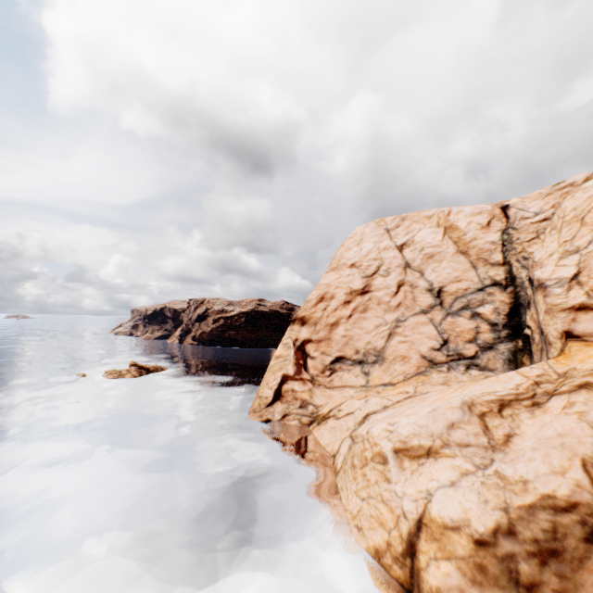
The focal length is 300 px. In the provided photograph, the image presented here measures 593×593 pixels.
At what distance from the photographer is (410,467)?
50.2 feet

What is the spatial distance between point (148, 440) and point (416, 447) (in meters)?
22.1

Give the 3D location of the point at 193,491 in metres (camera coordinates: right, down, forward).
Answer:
(-6.54, 12.34, 18.77)

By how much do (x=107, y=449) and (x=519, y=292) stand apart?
40.8 metres

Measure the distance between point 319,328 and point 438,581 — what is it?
31190mm

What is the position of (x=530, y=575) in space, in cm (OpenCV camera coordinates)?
(814, 972, 1031)

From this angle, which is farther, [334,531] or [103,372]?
[103,372]

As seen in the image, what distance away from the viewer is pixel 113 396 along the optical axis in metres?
38.3

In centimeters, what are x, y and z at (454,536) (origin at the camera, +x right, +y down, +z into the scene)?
(639, 972, 1198)

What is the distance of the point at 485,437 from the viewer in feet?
49.2

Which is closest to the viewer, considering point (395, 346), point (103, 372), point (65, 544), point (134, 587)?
point (134, 587)

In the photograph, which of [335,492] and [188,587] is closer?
[188,587]

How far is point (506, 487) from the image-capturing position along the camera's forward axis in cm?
1209

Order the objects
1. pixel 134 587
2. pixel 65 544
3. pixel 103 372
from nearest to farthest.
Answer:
pixel 134 587, pixel 65 544, pixel 103 372

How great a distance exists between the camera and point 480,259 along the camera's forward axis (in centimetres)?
3431

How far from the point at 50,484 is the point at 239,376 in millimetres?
33565

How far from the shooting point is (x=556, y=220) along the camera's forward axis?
83.5ft

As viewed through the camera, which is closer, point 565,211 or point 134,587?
point 134,587

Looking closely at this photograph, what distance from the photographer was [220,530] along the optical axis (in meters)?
15.5

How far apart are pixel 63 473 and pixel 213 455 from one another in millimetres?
9890

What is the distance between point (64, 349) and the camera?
251 ft

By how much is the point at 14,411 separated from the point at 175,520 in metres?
28.0

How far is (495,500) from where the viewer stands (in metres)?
12.0
